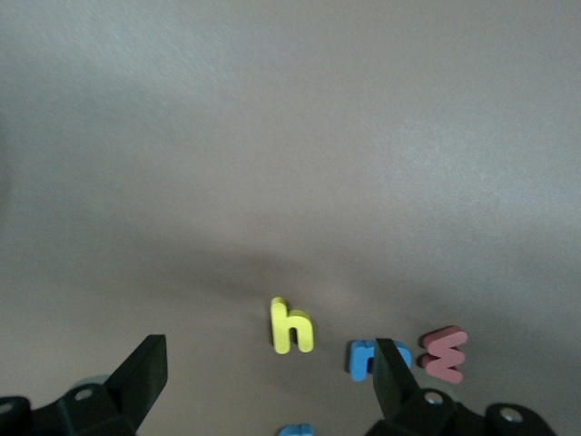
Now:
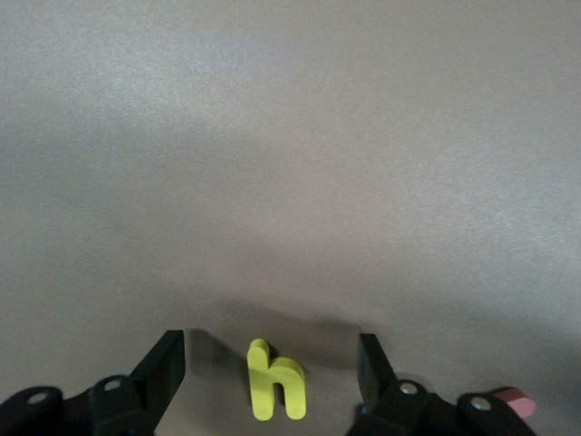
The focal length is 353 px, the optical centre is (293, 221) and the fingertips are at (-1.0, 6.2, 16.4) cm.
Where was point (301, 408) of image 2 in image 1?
[309, 344]
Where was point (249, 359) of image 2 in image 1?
[272, 311]
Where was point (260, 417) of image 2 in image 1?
[279, 351]
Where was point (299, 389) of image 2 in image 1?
[308, 331]
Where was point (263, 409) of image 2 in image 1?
[282, 346]
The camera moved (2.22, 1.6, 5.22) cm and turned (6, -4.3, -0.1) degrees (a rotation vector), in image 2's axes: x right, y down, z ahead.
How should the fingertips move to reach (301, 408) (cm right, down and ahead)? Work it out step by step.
Match in image 1: (309, 344)
Lens distortion: small
Without the rotation = (309, 344) rotated by (-6, 4.3, 0.1) degrees = (337, 388)
Parallax in x = 337 - 301 = 36 px
Pixels from centre = 337 - 293 = 44 px
Depth = (focal length * move right - pixels from centre * move ahead) / parallax = (353 * 2.22 - 44 * 5.22) / 36 = (783.66 - 229.68) / 36 = 553.98 / 36 = 15.4 cm
Right of the camera = (x - centre x) * depth / focal length = (301 - 293) * 15.4 / 353 = 0.3 cm
Down from the camera = (y - centre y) * depth / focal length = (408 - 221) * 15.4 / 353 = 8.2 cm
From the fingertips = (right, down, depth) - fingertips = (0.3, 8.2, 15.4) - (-1.0, 6.2, 16.4) = (1.3, 2.0, -1.0) cm
Between the fingers? no
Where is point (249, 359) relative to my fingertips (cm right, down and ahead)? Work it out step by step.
Match in image 1: (272, 311)
Lens distortion: small
Without the rotation = (272, 311) rotated by (-6, 4.3, 0.1) degrees = (298, 351)
Parallax in x = 298 - 249 = 49 px
Pixels from centre = 298 - 293 = 5 px
Depth = (focal length * move right - pixels from centre * move ahead) / parallax = (353 * 2.22 - 5 * 5.22) / 49 = (783.66 - 26.1) / 49 = 757.56 / 49 = 15.5 cm
Right of the camera = (x - centre x) * depth / focal length = (249 - 293) * 15.5 / 353 = -1.9 cm
Down from the camera = (y - centre y) * depth / focal length = (359 - 221) * 15.5 / 353 = 6.1 cm
From the fingertips = (right, down, depth) - fingertips = (-1.9, 6.1, 15.5) - (-1.0, 6.2, 16.4) = (-0.9, -0.1, -0.9) cm
Between the fingers? yes
